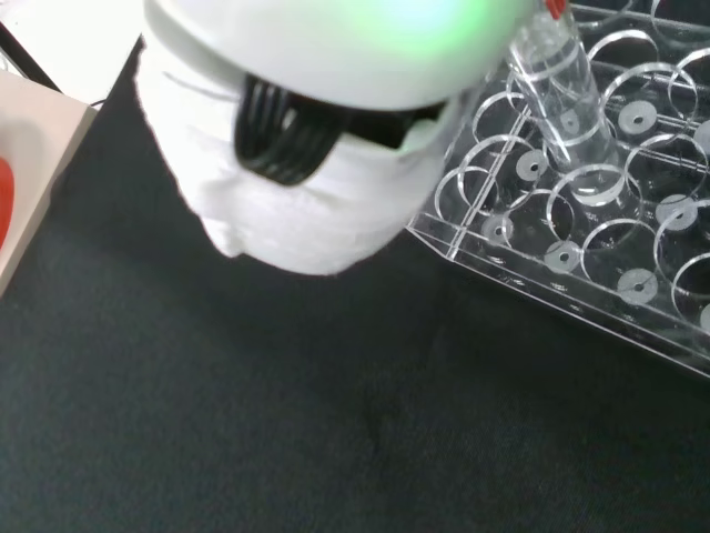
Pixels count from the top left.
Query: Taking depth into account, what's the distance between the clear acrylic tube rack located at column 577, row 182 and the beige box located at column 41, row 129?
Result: 31.5 cm.
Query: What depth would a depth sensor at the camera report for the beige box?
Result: 39.7 cm.
